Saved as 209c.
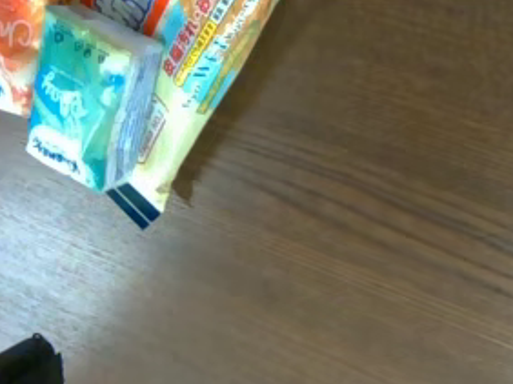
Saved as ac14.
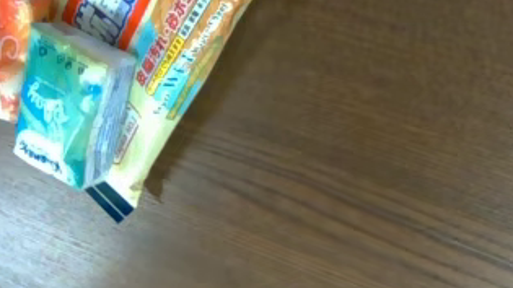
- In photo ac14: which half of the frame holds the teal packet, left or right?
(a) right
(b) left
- b
